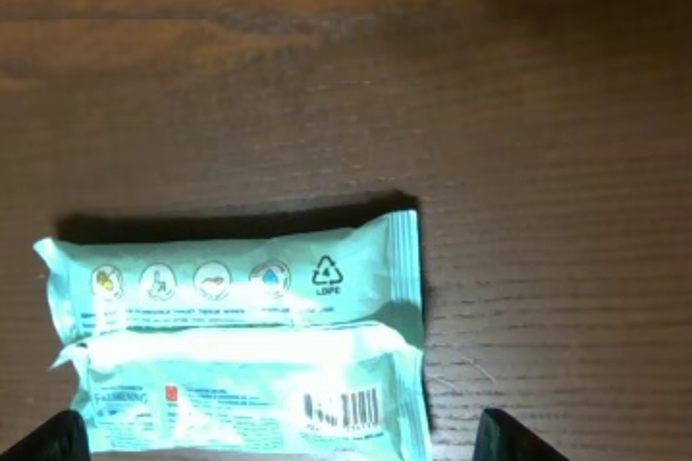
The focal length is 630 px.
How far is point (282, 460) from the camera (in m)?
0.233
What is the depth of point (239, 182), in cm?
21.3
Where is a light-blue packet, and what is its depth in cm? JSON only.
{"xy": [243, 340], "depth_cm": 20.3}
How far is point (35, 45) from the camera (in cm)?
22.1
